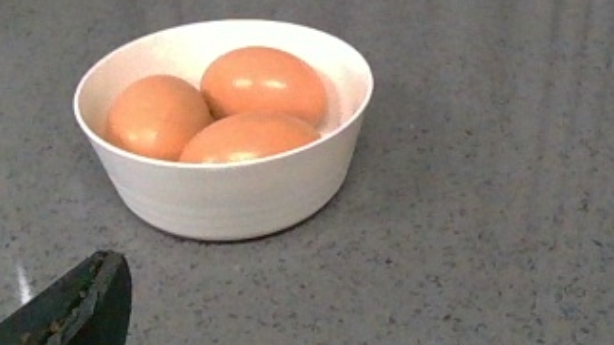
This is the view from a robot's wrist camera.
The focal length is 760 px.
Question: Checking alignment with the topmost egg: does the arm go left or right?
Answer: left

Question: Checking alignment with the bowl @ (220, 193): does the arm go left or right?
Answer: left

Question: Ignoring left-right and up-down, how far ahead of the fingers along the approach axis is the bowl?
Answer: roughly 5.6 in

Question: i need the depth for the topmost egg
Answer: roughly 13.0 in

